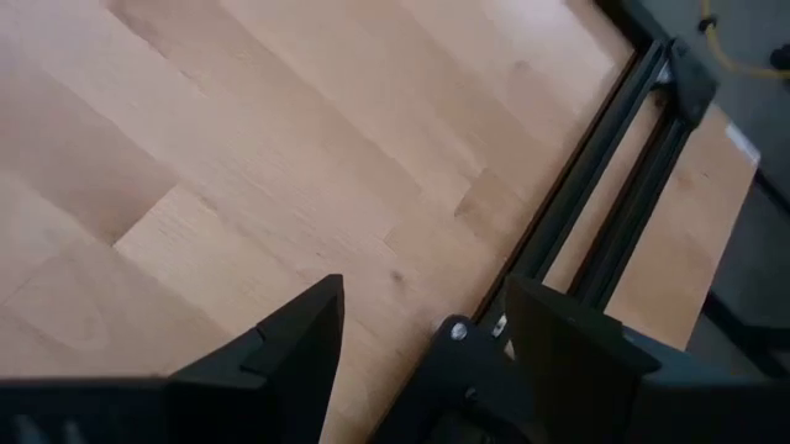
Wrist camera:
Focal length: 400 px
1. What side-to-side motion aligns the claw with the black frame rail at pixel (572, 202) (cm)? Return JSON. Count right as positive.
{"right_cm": 12.2}
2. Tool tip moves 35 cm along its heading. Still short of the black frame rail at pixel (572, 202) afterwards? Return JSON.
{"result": false}
